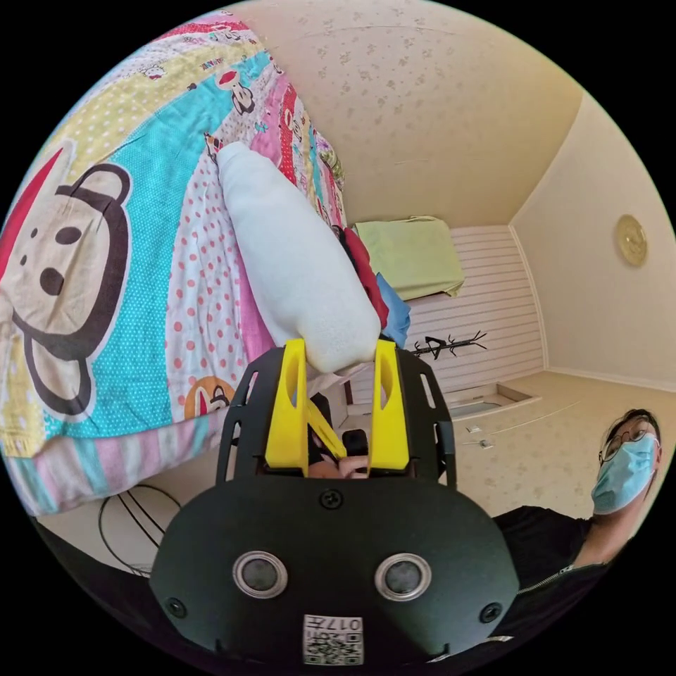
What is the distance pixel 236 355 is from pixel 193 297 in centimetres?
8.0

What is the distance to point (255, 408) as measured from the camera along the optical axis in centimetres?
7.8

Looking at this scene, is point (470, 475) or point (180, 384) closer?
point (180, 384)

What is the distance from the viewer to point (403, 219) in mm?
2141

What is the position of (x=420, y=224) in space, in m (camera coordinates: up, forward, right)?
(1.493, 2.093, 0.983)

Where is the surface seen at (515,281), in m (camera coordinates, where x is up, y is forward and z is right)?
(0.922, 2.106, 2.507)

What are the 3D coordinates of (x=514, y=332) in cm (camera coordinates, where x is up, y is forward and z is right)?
(18.4, 216.7, 243.9)

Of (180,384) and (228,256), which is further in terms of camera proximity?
(228,256)

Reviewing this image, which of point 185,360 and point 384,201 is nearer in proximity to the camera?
point 185,360

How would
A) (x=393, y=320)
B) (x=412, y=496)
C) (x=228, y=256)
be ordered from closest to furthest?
(x=412, y=496) < (x=228, y=256) < (x=393, y=320)

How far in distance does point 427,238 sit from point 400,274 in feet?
2.04

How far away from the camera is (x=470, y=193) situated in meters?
1.59

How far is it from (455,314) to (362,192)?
1.90m

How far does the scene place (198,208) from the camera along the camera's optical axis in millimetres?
168

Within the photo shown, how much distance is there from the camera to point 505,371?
222.2 centimetres

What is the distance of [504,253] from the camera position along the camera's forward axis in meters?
2.12

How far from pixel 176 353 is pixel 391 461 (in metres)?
0.18

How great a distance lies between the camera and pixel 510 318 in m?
2.18

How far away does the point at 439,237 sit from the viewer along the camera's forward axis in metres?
2.08

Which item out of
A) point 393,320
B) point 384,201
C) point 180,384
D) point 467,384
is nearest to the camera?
point 180,384

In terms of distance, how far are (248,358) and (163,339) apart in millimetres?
105

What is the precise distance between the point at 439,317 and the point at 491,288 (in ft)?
2.98

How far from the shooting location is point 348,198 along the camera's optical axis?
170.5 cm
